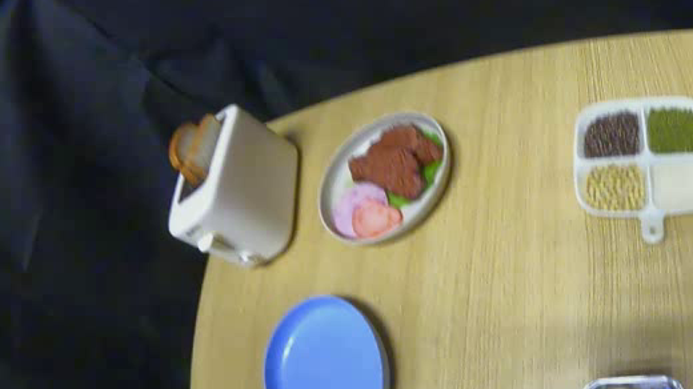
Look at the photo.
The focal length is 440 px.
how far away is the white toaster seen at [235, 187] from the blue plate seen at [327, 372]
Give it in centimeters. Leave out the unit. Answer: 30.3
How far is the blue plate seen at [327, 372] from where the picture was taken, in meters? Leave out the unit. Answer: 0.494
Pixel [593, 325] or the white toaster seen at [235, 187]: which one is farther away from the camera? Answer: white toaster seen at [235, 187]
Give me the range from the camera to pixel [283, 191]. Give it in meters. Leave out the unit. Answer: 0.694
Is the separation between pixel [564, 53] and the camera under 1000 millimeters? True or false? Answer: True.
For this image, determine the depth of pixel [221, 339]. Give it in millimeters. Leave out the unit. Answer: 678
